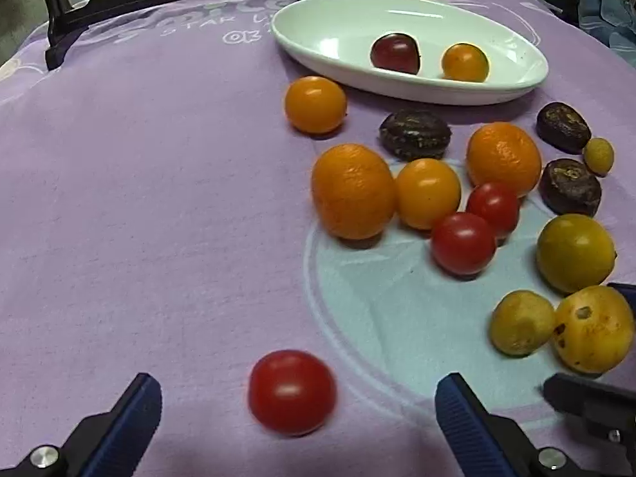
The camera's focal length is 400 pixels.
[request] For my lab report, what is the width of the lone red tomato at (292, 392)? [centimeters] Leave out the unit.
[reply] 3.0
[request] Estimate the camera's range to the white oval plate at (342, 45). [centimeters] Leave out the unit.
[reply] 32.7
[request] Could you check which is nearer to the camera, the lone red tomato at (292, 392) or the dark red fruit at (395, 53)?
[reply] lone red tomato
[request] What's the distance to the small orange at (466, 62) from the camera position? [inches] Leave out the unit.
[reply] 9.8
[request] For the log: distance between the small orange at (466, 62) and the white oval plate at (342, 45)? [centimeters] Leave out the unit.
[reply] 12.8
